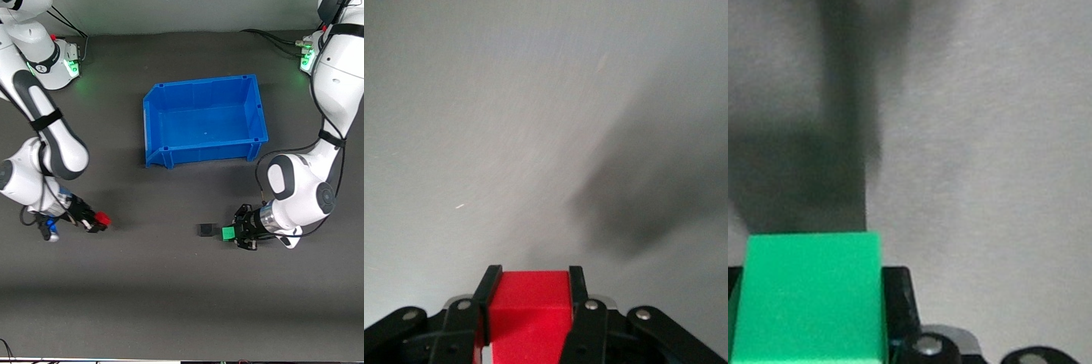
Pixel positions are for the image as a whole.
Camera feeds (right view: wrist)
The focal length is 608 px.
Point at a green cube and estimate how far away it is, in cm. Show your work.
Location: (811, 325)
Endpoints: (735, 329), (885, 324)
Apparent size = sqrt((885 - 735)^2 + (329 - 324)^2) = 150 px
True size ≈ 3.4 cm
Distance = focal length * true size / apparent size = 608 * 3.4 / 150 = 13.8 cm
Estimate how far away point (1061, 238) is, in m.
0.191
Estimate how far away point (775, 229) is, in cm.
18.3
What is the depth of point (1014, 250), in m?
0.194
